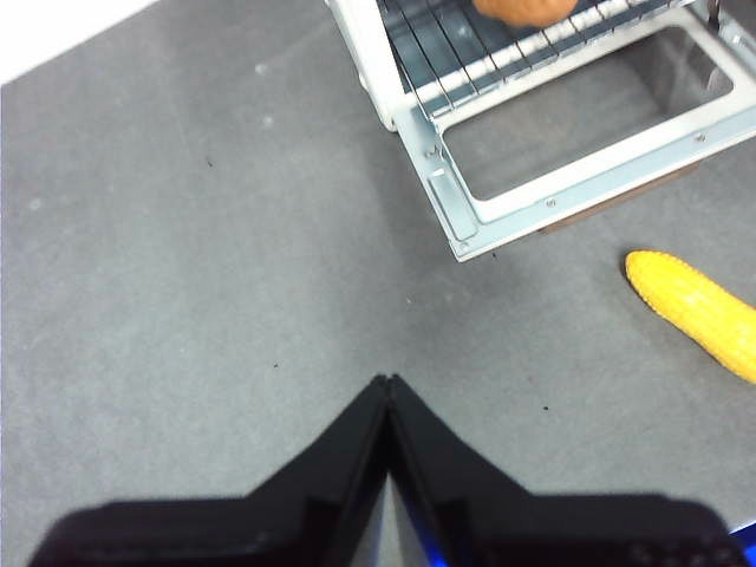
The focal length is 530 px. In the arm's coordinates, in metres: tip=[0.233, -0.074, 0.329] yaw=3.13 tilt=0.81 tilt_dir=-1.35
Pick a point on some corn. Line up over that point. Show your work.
Corn: at (721, 321)
Spot straight below the gripper: (491, 494)
Offset right in the picture: about 0.169 m
Offset up in the picture: about 0.104 m
Picture right, in the arm's axes = (cos(yaw), sin(yaw)) = (cos(3.13), sin(3.13)) = (-1.000, 0.012)
Picture up, in the arm's axes = (-sin(yaw), cos(yaw)) = (-0.012, -1.000)
Move = offset right * picture right + offset up * picture up = 0.169 * (-1.000, 0.012) + 0.104 * (-0.012, -1.000) = (-0.170, -0.102) m
Goal = tip + move = (0.233, -0.074) + (-0.170, -0.102) = (0.063, -0.176) m
Distance to move = sqrt((-0.170)^2 + (-0.102)^2) = 0.198 m
Lined up before the move (within 0.02 m)? 0.198 >= 0.02, so no
